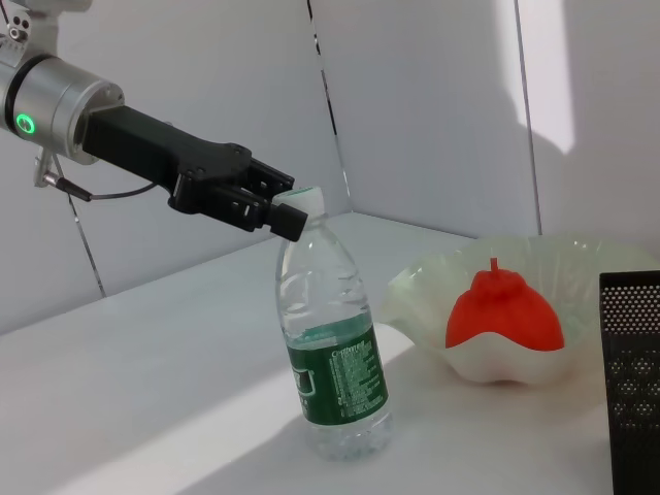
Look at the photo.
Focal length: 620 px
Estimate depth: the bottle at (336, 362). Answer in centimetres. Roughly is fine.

38

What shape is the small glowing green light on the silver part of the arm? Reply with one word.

Round

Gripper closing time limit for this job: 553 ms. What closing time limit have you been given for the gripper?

My gripper closing time limit is 553 ms.

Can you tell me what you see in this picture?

A robot arm's black gripper is at the cap of a clear bottle with a green label on a white surface, near a pale wavy-edged bowl holding a red object and a black perforated object at the right edge.

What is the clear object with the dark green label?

It is a plastic bottle with a white cap.

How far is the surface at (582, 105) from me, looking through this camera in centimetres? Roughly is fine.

58

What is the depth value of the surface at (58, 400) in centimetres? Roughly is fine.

59

